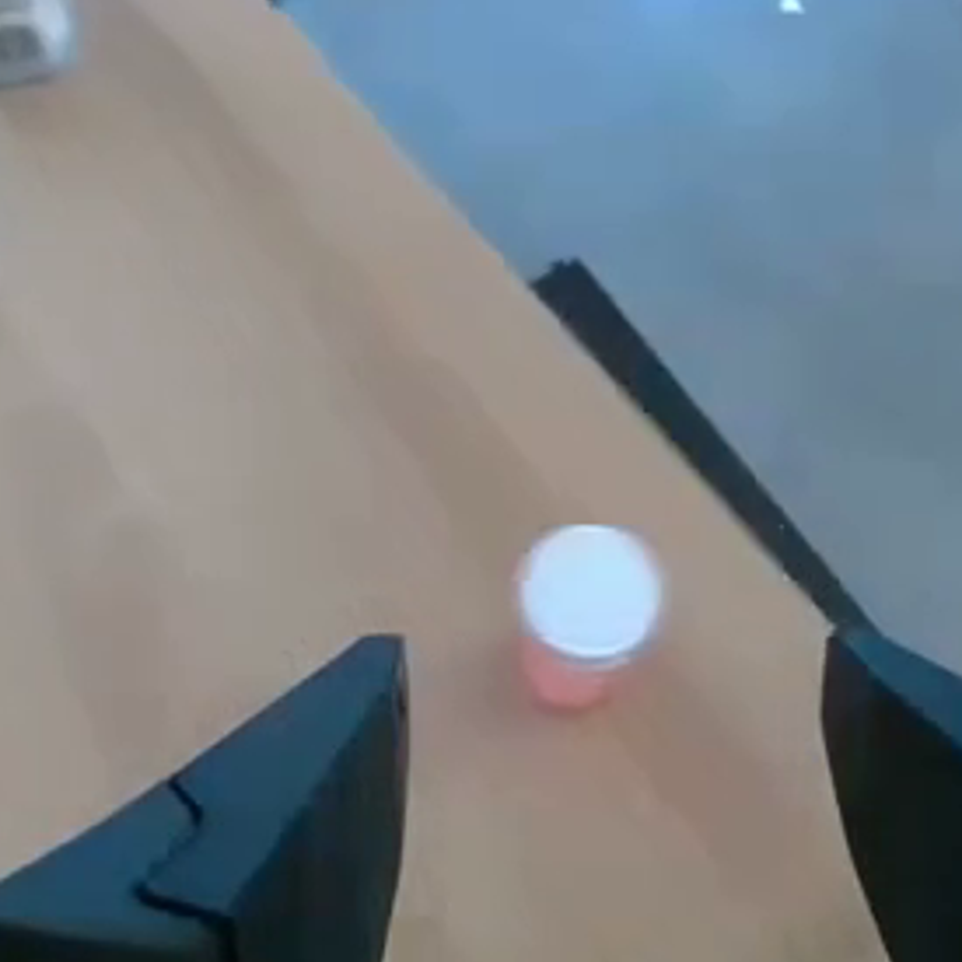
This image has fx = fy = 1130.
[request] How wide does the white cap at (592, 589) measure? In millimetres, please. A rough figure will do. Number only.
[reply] 27
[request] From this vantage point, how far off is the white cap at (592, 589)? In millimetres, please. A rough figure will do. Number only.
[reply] 215
